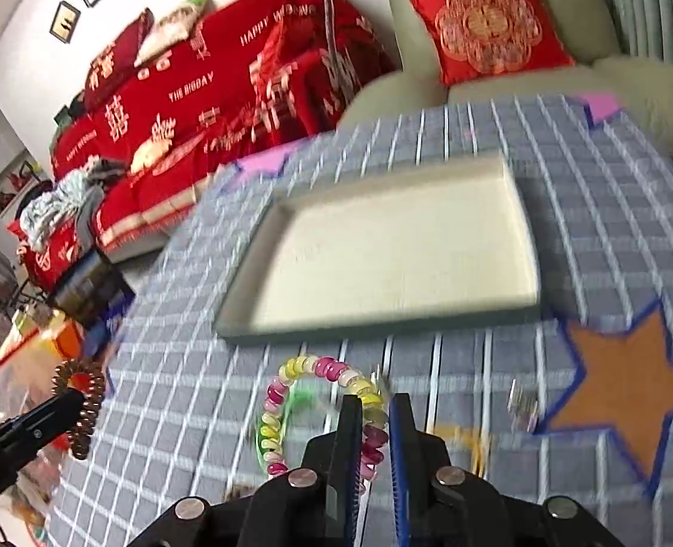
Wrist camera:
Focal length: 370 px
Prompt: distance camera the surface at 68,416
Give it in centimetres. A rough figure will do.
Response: 15cm.

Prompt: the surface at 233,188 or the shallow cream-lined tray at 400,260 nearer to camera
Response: The shallow cream-lined tray at 400,260.

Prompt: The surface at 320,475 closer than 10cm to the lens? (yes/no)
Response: Yes.

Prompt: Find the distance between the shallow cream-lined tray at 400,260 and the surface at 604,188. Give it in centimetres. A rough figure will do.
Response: 24cm.

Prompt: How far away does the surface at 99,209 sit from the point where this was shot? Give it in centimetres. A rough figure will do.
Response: 159cm.

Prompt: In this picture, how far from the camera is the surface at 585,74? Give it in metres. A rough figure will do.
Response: 0.71m.

